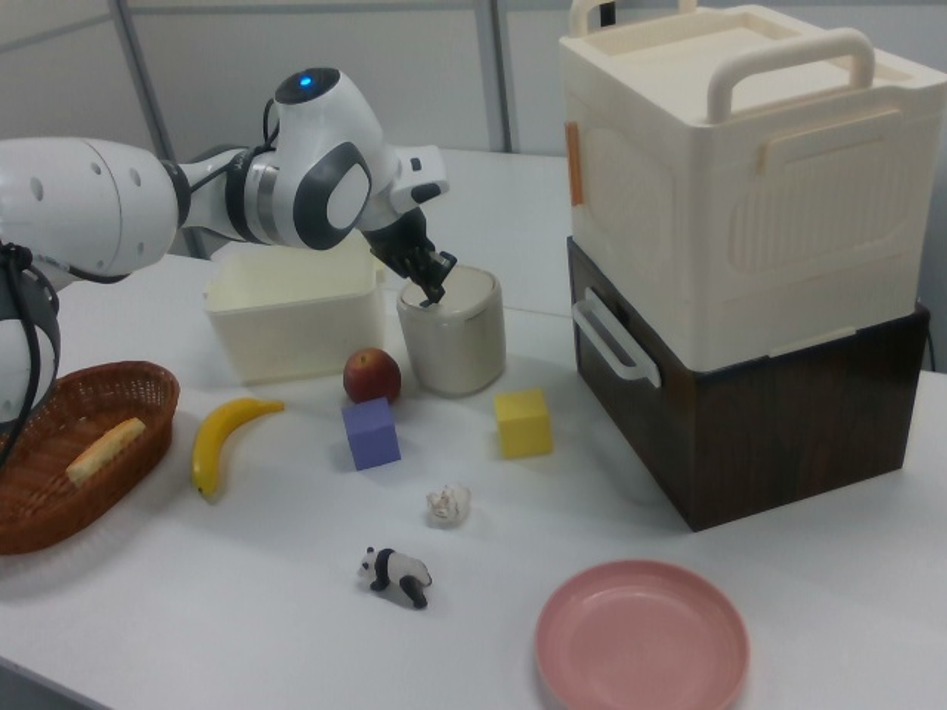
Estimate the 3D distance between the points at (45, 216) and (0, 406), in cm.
14.2
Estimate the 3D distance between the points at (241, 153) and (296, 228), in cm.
11.9
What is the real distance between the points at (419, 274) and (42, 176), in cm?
52.8
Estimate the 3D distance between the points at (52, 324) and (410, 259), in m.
0.526
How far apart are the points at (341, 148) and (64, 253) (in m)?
0.323
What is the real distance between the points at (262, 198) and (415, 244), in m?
0.218
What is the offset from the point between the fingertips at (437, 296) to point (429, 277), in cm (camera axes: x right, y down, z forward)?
-0.7, -2.1, -4.8
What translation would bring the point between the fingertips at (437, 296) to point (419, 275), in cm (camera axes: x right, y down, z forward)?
-1.9, -2.1, -7.0
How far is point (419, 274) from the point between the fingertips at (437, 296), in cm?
7.7
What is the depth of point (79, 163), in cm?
65.2
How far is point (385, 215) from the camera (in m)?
0.990
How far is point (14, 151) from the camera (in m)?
0.626
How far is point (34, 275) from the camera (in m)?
0.606
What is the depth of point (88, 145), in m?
0.675
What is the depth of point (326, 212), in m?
0.874
